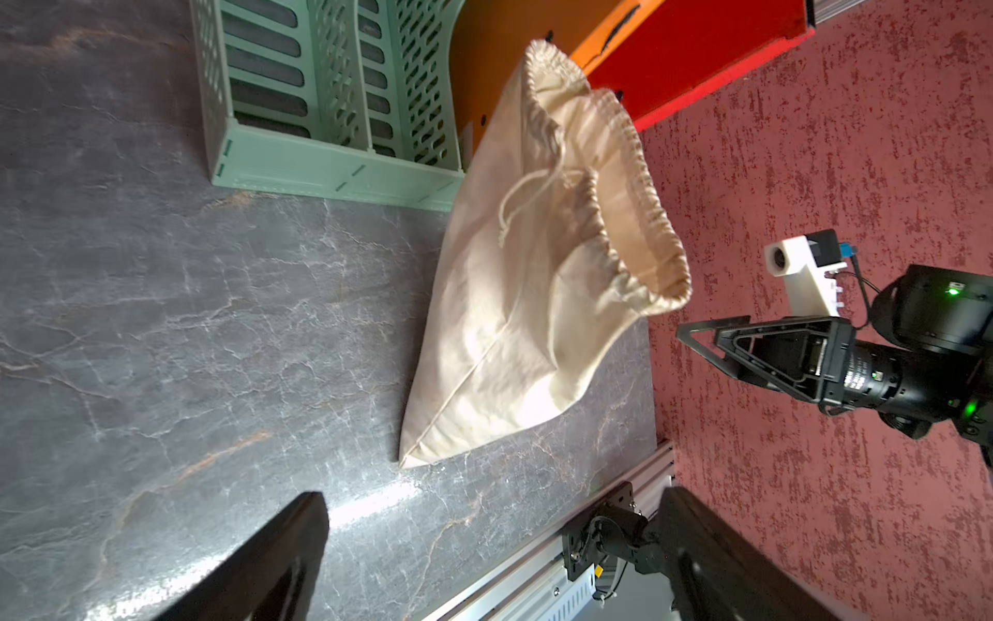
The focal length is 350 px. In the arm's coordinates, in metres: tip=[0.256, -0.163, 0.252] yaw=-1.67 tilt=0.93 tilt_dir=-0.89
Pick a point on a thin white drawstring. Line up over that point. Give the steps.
Thin white drawstring: at (562, 156)
Going straight down, the gripper lands at: (275, 411)
Gap right in the image ~ 0.044 m
Gap up in the image ~ 0.114 m
Image right, in the arm's axes = (cos(yaw), sin(yaw)) = (cos(-1.67), sin(-1.67)) = (-0.099, -0.995)
Image up, in the arm's axes = (-sin(yaw), cos(yaw)) = (0.995, -0.099)
Move = gap right * image right + gap up * image up = 0.044 * (-0.099, -0.995) + 0.114 * (0.995, -0.099) = (0.109, -0.055) m
Goal = tip + move = (0.256, -0.163) + (0.109, -0.055) = (0.365, -0.218) m
Length of the move = sqrt(0.109**2 + (-0.055)**2) = 0.122 m
Lined up to begin with (within 0.02 m)? 0.122 >= 0.02, so no
